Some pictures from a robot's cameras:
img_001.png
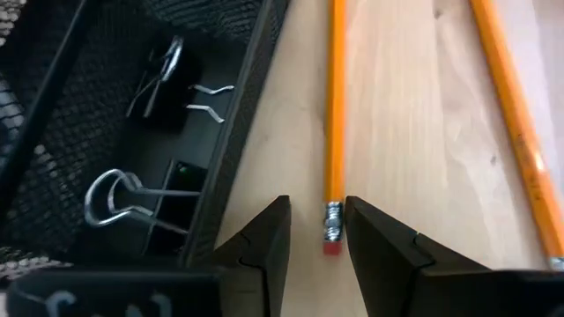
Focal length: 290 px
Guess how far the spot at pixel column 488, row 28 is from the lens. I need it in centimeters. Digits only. 12.5
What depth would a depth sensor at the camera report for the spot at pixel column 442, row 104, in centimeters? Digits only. 12.0
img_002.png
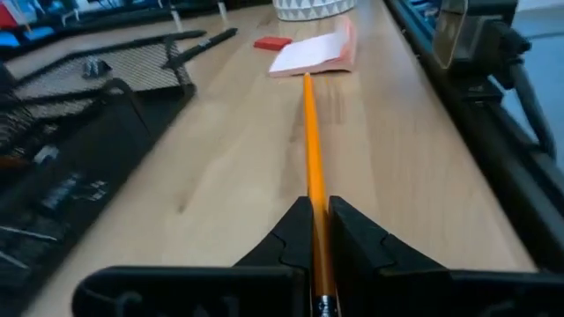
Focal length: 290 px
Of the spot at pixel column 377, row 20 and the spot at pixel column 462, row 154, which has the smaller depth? spot at pixel column 462, row 154
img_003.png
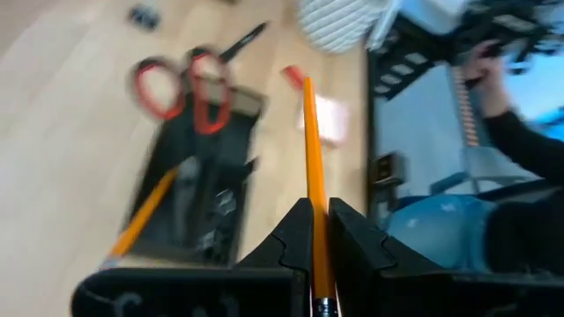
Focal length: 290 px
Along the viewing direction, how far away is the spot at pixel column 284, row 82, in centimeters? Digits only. 46.6
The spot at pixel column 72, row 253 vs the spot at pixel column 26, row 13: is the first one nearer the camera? Yes
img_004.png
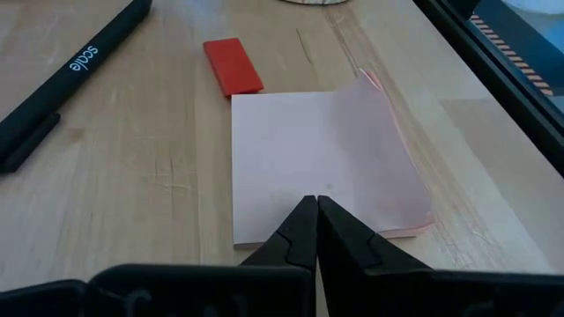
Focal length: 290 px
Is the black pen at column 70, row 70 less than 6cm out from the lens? No
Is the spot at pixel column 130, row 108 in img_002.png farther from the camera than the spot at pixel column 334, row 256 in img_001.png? Yes
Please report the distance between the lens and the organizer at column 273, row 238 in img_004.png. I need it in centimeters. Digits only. 7.2
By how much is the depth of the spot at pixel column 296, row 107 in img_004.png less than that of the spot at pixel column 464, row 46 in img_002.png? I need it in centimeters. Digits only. 4.7
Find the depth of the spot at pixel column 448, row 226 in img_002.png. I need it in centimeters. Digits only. 11.4
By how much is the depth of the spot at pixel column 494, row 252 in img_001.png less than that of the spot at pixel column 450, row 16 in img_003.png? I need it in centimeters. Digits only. 56.6
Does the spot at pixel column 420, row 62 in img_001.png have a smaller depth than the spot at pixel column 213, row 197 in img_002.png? Yes
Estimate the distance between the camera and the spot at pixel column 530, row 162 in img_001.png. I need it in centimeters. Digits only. 11.3
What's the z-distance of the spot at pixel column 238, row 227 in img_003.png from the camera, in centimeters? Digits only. 33.2
